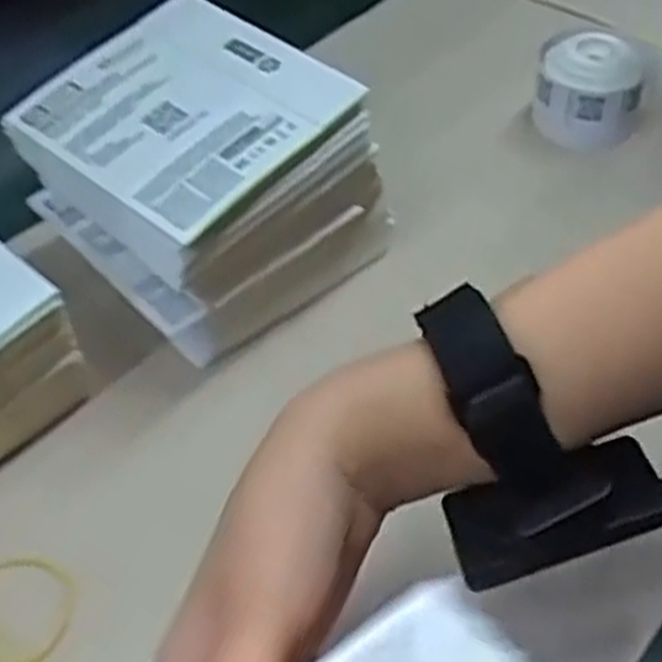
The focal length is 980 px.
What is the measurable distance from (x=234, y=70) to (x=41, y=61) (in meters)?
0.499

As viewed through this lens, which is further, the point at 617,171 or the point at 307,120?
the point at 617,171

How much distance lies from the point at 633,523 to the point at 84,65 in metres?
0.317

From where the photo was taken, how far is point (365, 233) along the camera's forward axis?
49.1 centimetres

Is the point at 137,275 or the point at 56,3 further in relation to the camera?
the point at 56,3

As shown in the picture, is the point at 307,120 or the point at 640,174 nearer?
the point at 307,120

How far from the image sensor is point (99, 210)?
43.6 cm

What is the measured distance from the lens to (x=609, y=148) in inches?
22.28

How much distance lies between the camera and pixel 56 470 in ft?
1.426

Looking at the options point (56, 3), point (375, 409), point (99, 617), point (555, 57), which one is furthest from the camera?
point (56, 3)

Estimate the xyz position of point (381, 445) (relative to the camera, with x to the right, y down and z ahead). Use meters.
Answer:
(0.014, 0.033, 0.279)

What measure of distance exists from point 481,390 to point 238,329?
7.70 inches

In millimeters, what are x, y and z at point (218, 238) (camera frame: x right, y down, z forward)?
(-46, -38, 407)

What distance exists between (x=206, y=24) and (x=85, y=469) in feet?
0.706

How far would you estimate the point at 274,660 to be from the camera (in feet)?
0.775

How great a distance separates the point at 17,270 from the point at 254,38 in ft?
0.506

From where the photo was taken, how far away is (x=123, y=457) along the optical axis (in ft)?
1.419

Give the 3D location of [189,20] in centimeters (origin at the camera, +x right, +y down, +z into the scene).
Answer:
(-6.8, -14.9, 47.1)

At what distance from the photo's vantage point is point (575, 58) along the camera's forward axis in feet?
1.808

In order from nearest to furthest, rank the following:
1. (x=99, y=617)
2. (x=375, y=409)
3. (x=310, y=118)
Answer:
(x=375, y=409) → (x=99, y=617) → (x=310, y=118)

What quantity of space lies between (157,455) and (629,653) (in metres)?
0.208

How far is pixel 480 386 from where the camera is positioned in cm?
28.4

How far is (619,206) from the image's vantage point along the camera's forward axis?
24.34 inches
